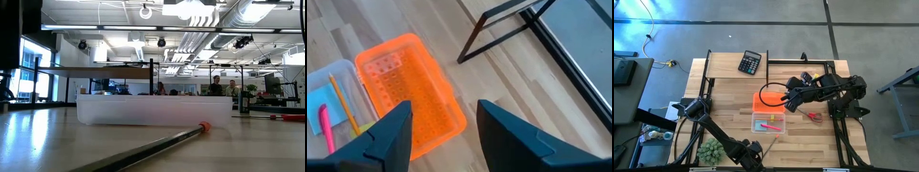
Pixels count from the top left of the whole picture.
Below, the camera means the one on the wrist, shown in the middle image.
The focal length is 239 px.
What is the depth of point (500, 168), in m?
0.082
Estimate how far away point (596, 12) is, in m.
1.716
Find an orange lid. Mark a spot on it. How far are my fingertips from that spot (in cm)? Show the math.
Where the fingertips would meet: pixel (448, 110), depth ~ 10.9 cm
Orange lid: pixel (412, 92), depth ~ 46.8 cm
Forward = object depth - fingertip depth = 46.8 - 10.9 = 35.9 cm
Right of the fingertips ~ -3.7 cm
Down from the fingertips ~ 2.6 cm
Distance = sqrt(forward**2 + right**2 + down**2) = sqrt(35.9**2 + (-3.7)**2 + 2.6**2) = 36.2 cm
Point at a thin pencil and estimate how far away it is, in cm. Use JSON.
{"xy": [345, 105], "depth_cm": 43.1}
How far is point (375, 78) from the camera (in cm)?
46.9
